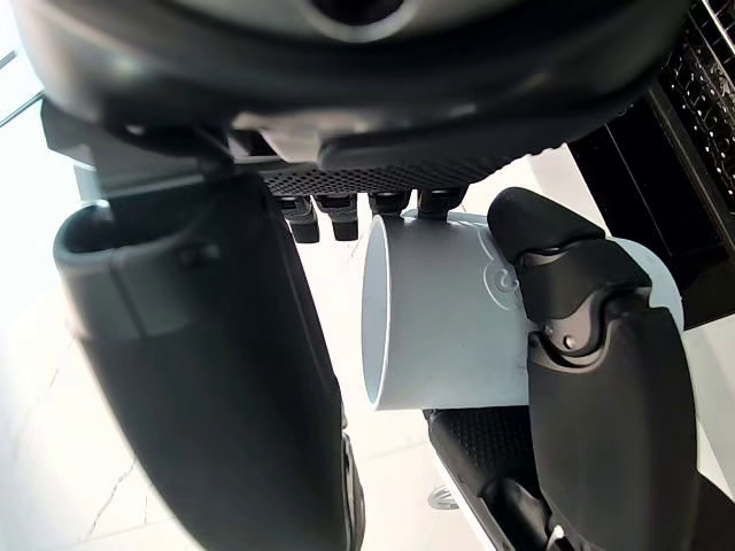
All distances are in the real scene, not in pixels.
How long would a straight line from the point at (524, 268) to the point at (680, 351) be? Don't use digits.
four centimetres
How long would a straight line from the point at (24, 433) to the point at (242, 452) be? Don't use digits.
one hundred two centimetres
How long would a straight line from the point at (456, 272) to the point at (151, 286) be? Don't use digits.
nine centimetres
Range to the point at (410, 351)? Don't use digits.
eleven centimetres
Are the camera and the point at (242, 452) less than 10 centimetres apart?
yes
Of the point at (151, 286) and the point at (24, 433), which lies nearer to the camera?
the point at (151, 286)
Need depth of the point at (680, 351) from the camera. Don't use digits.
seven centimetres
